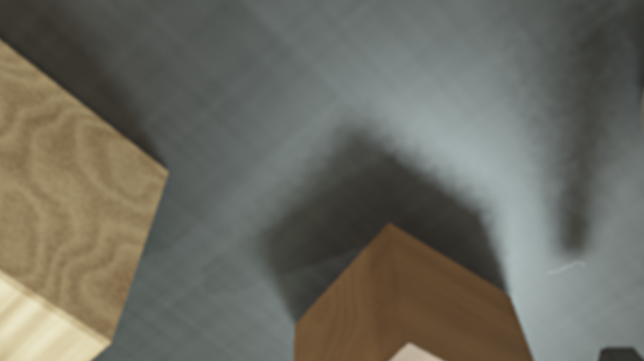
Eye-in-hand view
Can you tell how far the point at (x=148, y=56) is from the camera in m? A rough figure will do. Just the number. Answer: 0.11
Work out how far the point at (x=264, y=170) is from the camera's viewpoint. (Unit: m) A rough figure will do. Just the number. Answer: 0.12
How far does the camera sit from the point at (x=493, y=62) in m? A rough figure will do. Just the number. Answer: 0.11
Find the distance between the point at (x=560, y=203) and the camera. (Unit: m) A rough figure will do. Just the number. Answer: 0.12
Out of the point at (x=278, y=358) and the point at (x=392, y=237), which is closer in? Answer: point at (x=392, y=237)
